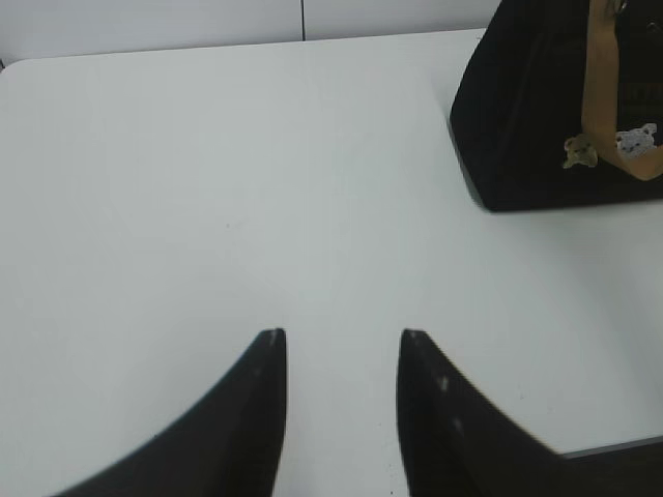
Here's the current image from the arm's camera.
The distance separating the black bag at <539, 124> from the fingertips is 13.2 in.
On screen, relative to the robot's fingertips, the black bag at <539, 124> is higher.
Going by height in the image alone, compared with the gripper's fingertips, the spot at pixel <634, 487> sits lower.
